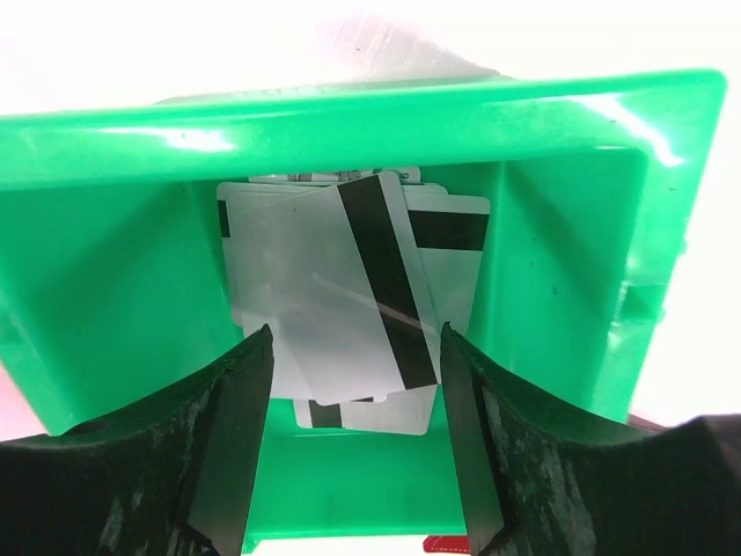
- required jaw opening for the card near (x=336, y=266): 61 millimetres
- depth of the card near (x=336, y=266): 155 millimetres
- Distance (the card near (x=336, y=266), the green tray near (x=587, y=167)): 85 millimetres
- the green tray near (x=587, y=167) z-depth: 97 millimetres
